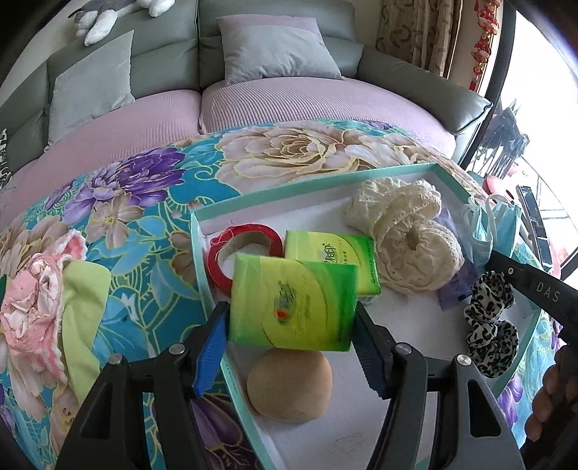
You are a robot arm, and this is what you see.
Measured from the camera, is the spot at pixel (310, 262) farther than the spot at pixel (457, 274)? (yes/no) no
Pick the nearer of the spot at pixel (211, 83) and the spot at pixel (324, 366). the spot at pixel (324, 366)
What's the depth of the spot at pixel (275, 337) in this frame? 0.101 m
